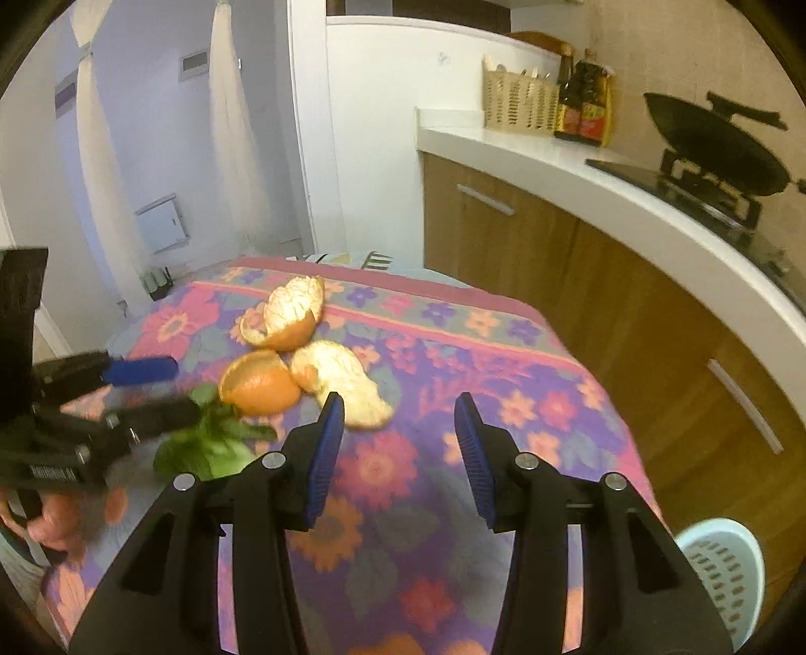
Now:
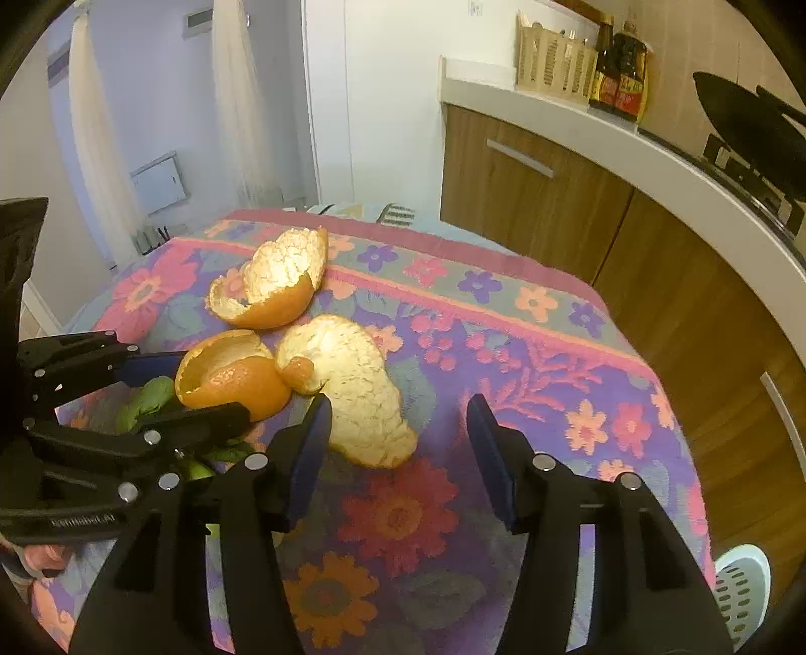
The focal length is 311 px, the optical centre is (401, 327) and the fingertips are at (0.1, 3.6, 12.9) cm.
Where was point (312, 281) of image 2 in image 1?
[314, 316]
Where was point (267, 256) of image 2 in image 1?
[279, 298]
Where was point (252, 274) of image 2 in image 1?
[269, 312]
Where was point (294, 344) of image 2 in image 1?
[302, 360]
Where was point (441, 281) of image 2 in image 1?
[408, 311]
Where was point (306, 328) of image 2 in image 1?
[309, 349]
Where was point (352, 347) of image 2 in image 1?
[342, 360]
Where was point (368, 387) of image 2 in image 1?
[354, 385]
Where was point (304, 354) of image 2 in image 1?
[309, 366]
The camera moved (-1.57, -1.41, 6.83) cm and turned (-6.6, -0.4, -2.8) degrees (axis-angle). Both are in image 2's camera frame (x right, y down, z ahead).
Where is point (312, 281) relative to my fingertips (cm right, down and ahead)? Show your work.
In image 1: (314, 316)
Lens distortion: small
Without the rotation = (314, 316) rotated by (6.6, 0.4, 2.8) degrees = (317, 276)
Disparity in x = 317 - 312 = 5 px, too small to triangulate
Depth by eye ≈ 17.3 cm
Right of the camera ≈ -5.2 cm
Down from the camera ≈ -2.6 cm
From the fingertips = (right, down, depth) - fingertips = (-5.2, -2.6, 17.3) - (0.1, 3.6, 12.9) = (-5.3, -6.2, 4.4) cm
If I closed now, would that point be between the fingertips? no
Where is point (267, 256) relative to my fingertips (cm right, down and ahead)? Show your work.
In image 1: (279, 298)
Lens distortion: too large to triangulate
Depth by eye ≈ 18.1 cm
Right of the camera ≈ -8.5 cm
Down from the camera ≈ -4.5 cm
From the fingertips = (right, down, depth) - fingertips = (-8.5, -4.5, 18.1) - (0.1, 3.6, 12.9) = (-8.6, -8.1, 5.2) cm
If I closed now, would that point be between the fingertips? no
